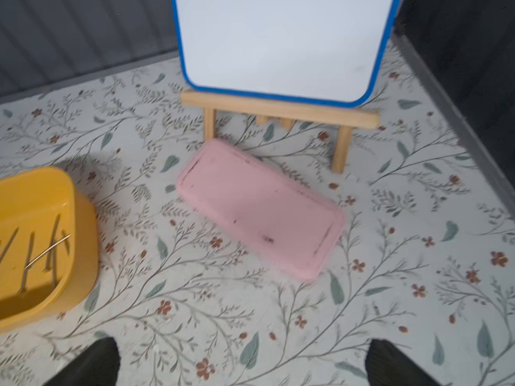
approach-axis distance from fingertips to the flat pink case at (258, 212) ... 0.209 meters.
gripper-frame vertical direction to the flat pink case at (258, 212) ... Down.
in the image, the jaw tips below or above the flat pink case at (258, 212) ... Below.
